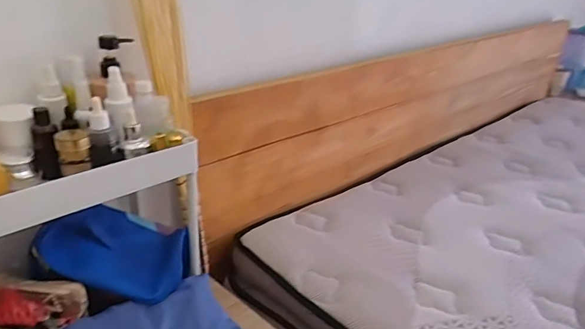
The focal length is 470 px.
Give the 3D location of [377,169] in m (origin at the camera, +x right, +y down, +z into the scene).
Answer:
(0.218, 0.016, 1.245)

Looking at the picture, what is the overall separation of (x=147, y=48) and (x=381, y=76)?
0.64 meters

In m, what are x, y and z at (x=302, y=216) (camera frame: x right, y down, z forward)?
(0.019, 0.116, 1.018)

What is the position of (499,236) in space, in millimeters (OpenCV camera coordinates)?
(438, 157, 1028)

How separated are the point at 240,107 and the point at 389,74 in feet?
1.54

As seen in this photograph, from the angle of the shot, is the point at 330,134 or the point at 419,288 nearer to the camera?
the point at 419,288

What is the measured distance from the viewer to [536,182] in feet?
4.00

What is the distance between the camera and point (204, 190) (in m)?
0.94

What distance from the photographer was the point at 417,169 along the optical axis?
4.297 ft

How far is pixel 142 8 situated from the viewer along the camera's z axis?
2.234ft

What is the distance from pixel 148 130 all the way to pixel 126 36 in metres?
0.14

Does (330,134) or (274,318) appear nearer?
(274,318)

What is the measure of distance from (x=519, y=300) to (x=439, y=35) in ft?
3.19

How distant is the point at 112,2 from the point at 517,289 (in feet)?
2.70

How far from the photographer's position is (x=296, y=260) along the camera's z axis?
84.6cm

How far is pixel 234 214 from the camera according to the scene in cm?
95.5

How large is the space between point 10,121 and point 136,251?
0.800 feet

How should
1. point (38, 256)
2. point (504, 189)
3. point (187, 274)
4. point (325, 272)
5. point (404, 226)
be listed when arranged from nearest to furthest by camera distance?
point (38, 256) → point (187, 274) → point (325, 272) → point (404, 226) → point (504, 189)

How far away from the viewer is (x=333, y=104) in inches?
41.37

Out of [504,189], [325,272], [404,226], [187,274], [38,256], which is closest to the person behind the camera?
[38,256]

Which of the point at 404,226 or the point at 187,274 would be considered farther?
the point at 404,226

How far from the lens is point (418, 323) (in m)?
0.74

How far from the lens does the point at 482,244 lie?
984 millimetres
